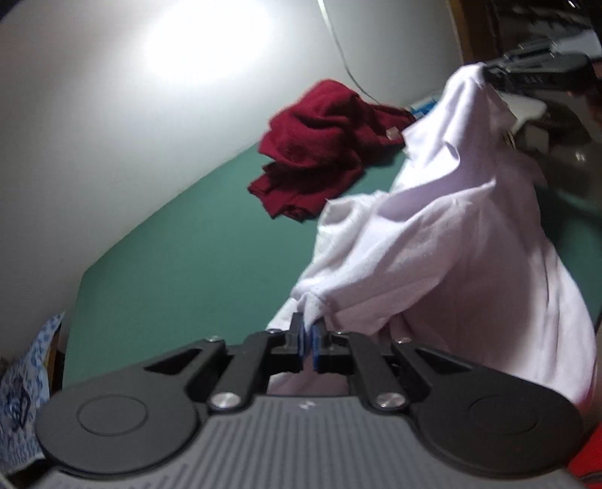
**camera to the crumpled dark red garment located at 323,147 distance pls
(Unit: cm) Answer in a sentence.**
I'd say 38.9 centimeters.

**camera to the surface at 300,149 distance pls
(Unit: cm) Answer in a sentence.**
I'd say 40.4 centimeters.

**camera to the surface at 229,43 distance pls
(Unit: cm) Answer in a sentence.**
I'd say 56.5 centimeters.

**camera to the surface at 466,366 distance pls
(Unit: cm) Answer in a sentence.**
I'd say 7.3 centimeters.

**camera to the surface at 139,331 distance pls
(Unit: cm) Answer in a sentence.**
I'd say 35.3 centimeters.

